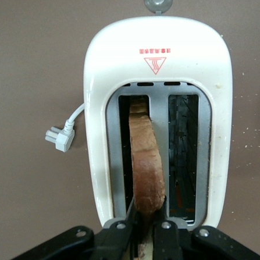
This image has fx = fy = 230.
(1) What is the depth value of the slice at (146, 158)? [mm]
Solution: 133 mm.
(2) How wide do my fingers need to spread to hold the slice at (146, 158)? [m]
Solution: 0.017 m.
